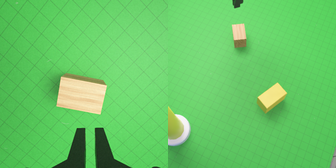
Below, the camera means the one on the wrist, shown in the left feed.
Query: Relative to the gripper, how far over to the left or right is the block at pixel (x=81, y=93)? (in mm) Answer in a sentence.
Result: Measured left/right from the fingertips, the block at pixel (x=81, y=93) sits 10 millimetres left.
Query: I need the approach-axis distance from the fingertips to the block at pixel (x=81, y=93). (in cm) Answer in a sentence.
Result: Along the tool axis, the block at pixel (x=81, y=93) sits beyond the tool tip by 11 centimetres.
